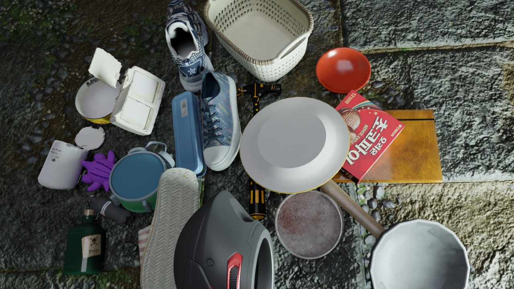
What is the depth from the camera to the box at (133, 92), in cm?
81.1
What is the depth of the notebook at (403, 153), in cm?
79.3
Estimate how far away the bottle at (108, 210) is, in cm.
80.0
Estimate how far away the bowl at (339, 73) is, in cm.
85.0
